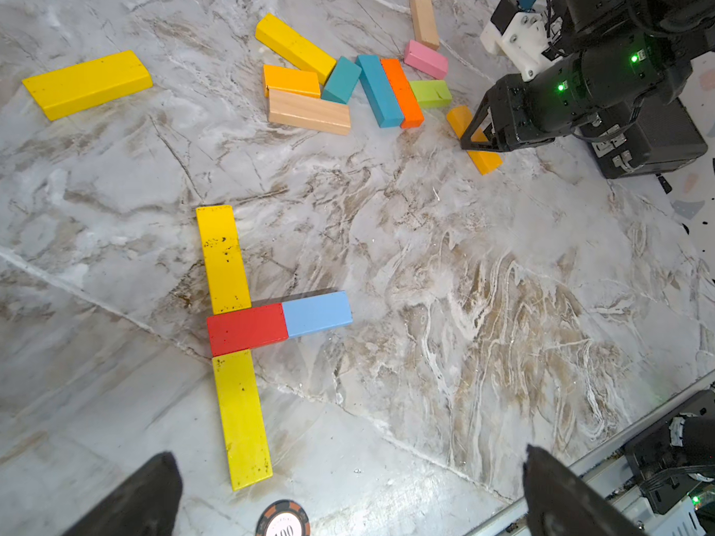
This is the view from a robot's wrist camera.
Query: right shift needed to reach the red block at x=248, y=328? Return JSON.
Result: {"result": false}
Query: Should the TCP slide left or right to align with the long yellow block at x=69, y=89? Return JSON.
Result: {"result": "left"}
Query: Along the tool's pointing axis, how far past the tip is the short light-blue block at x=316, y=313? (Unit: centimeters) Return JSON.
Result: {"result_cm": 19.1}
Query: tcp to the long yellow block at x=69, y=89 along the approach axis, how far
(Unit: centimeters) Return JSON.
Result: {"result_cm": 26.0}
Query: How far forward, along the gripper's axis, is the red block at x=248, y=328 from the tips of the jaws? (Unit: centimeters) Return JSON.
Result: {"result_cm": 16.6}
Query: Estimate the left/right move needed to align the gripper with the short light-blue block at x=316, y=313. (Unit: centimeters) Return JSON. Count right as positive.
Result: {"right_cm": -2.9}
